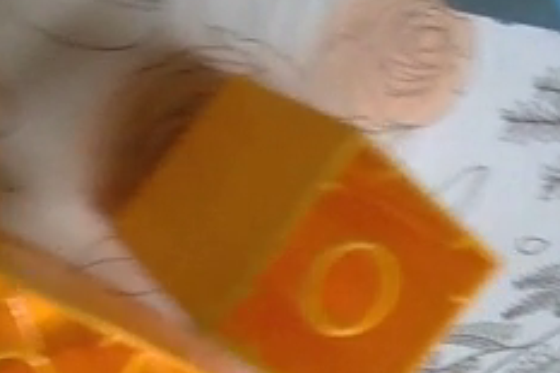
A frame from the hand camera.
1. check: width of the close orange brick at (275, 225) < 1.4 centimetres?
No.
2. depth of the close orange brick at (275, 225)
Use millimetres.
114 millimetres.
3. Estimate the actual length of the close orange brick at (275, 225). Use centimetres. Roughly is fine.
5 centimetres.
